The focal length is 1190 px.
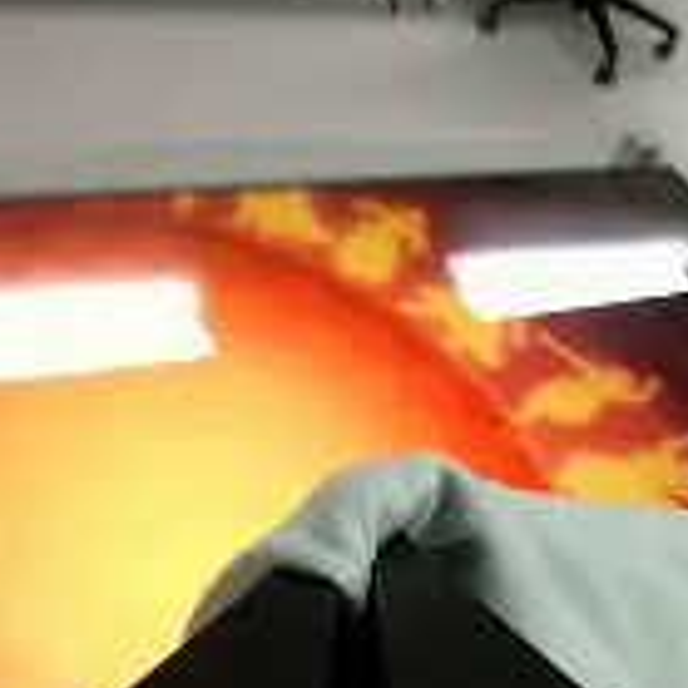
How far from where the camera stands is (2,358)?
94.8cm

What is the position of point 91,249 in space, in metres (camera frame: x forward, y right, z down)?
(1.078, -0.228, -0.085)

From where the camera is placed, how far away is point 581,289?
4.067 ft

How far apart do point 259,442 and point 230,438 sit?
0.079 feet

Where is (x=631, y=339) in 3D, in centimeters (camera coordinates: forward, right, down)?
(119.7, 28.9, -0.5)

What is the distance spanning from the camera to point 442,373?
1.08 meters

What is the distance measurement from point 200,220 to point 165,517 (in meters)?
0.38

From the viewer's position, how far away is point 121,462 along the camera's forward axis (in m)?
0.90

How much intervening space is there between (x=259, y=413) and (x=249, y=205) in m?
0.29

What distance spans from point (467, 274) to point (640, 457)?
0.27 meters

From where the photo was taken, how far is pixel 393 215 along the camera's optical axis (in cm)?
124.8

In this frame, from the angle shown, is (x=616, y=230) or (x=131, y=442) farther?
(x=616, y=230)

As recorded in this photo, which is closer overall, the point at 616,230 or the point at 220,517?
the point at 220,517

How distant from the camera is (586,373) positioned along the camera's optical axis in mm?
1135

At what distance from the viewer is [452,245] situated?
1238mm

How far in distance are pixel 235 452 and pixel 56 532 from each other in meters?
0.16

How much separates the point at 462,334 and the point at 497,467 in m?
0.17

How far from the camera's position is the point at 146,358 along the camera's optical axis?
0.99 m

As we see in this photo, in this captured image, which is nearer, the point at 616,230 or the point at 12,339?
the point at 12,339

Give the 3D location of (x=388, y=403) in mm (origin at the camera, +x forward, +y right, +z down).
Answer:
(1032, 39, 52)

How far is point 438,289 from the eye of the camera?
1.18 m
